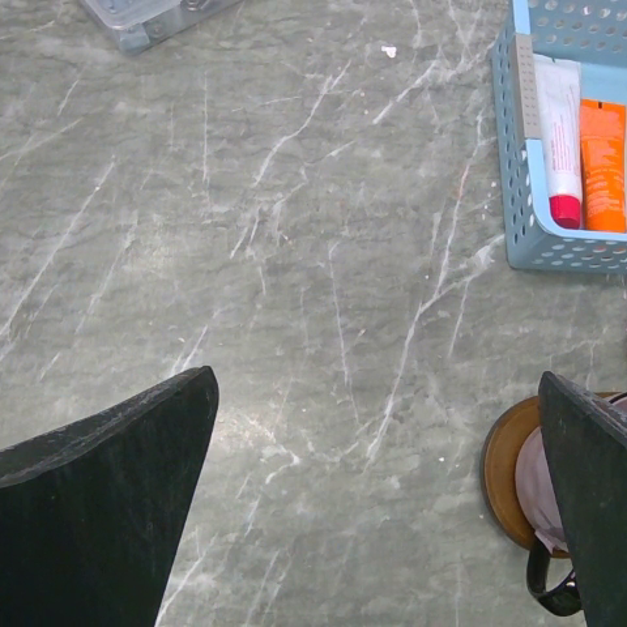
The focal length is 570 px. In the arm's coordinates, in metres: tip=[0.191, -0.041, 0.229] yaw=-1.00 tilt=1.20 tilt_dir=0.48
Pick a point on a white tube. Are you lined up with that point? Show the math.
White tube: pixel (558, 131)
Spot straight below the gripper: (311, 447)
Error right in the image ~ 0.173 m
Error up in the image ~ 0.237 m
Image right, in the arm's axes = (cos(yaw), sin(yaw)) = (cos(-1.00), sin(-1.00)) = (0.540, -0.841)
Image up, in the arm's axes = (-sin(yaw), cos(yaw)) = (0.841, 0.540)
Move = error right * image right + error up * image up = 0.173 * (0.540, -0.841) + 0.237 * (0.841, 0.540) = (0.293, -0.018) m
New position = tip + move = (0.191, -0.041) + (0.293, -0.018) = (0.484, -0.059) m
Distance to move = sqrt(0.293**2 + (-0.018)**2) = 0.294 m
Lined up (within 0.02 m)? 0.294 >= 0.02, so no
